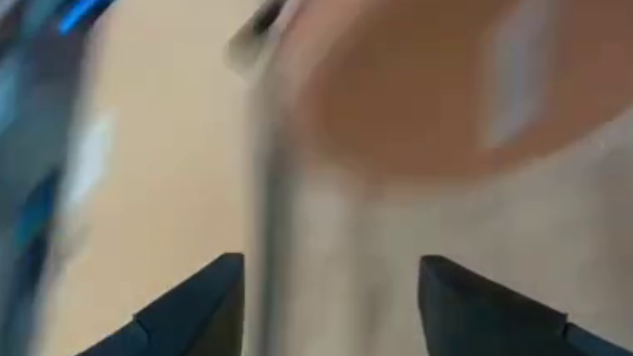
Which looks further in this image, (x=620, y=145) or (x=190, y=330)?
(x=620, y=145)

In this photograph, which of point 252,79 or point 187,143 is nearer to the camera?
point 252,79

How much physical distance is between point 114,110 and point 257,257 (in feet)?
2.252

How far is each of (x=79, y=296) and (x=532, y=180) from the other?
0.901 meters

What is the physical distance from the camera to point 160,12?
109.6 cm

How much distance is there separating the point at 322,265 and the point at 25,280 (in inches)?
82.56

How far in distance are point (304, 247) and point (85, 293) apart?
2.059 feet

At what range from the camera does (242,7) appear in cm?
82.9

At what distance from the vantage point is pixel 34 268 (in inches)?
85.52

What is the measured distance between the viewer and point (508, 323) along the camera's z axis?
0.074 m

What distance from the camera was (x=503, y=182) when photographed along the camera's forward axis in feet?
1.371

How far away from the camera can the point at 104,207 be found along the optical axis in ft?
3.422

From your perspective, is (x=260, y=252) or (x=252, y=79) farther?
(x=252, y=79)

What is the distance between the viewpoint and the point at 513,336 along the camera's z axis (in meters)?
0.072

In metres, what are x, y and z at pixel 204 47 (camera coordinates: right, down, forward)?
(-0.188, -0.217, 0.888)

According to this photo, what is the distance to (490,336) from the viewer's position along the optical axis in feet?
0.254

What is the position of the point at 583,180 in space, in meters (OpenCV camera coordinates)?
(0.180, 0.002, 0.375)
